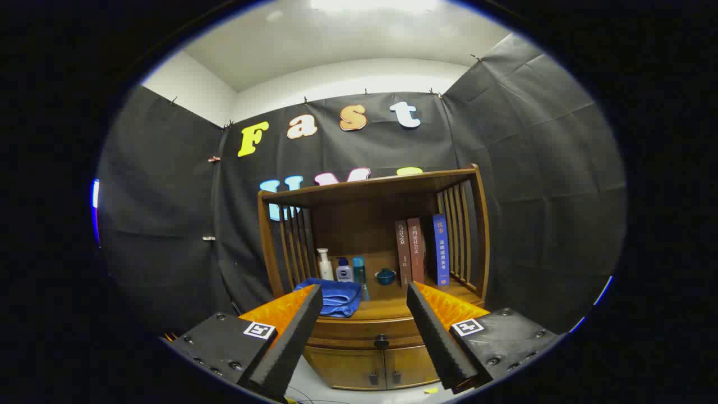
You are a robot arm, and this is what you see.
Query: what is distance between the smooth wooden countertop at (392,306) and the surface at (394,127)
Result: 124.7 centimeters
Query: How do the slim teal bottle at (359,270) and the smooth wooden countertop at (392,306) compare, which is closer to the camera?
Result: the smooth wooden countertop
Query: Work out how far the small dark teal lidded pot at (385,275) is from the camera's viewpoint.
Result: 61.2 centimeters
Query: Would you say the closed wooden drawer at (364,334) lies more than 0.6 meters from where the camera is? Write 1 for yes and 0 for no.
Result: 0
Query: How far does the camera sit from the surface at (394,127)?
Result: 119.1 centimeters
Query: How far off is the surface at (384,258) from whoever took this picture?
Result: 73.4 centimeters
